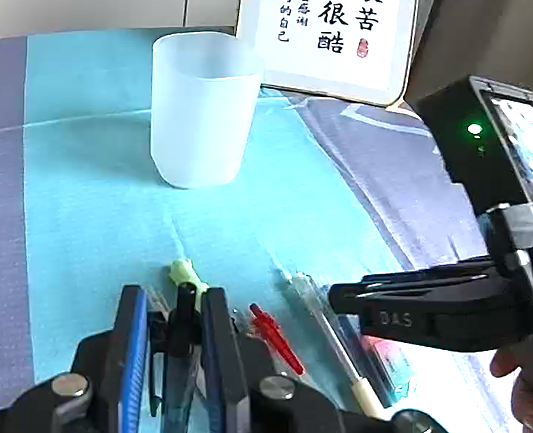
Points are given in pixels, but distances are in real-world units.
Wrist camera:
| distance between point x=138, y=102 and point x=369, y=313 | 0.292 m |
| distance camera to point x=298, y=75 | 0.439 m |
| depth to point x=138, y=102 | 0.382 m |
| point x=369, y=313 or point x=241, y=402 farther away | Point x=369, y=313 |
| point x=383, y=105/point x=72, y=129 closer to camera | Point x=72, y=129 |
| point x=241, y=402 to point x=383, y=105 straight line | 0.435 m |
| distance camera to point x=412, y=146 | 0.427 m |
